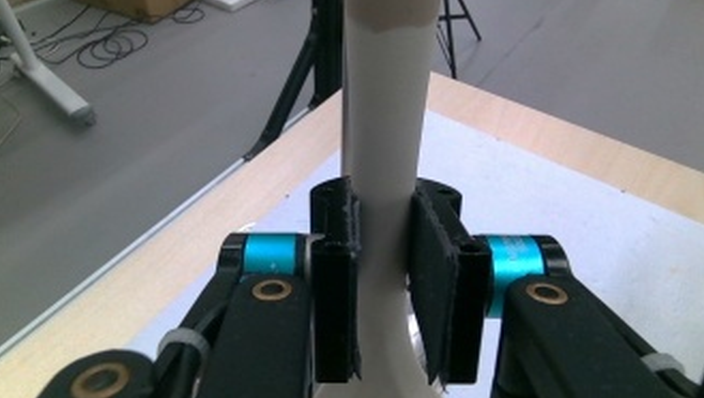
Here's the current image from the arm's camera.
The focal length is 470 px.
Q1. Which is the more faraway one, the spot at pixel 63,167 or the spot at pixel 268,37?
A1. the spot at pixel 268,37

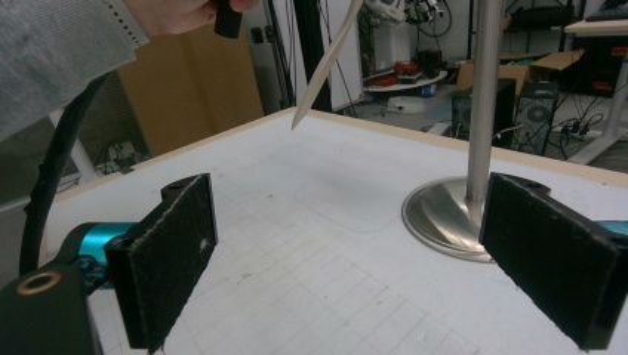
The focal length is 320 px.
Q2. Which is the more faraway one, the spot at pixel 276,58 or the stand at 474,148?
A2. the spot at pixel 276,58

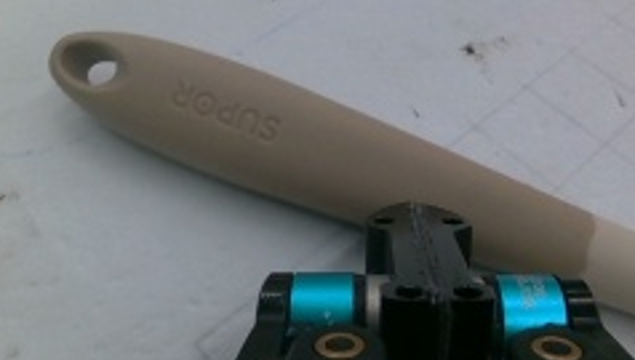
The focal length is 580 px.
Q3. Which is the more faraway one, the spot at pixel 444,324 or the handle at 326,153?
A3. the handle at 326,153

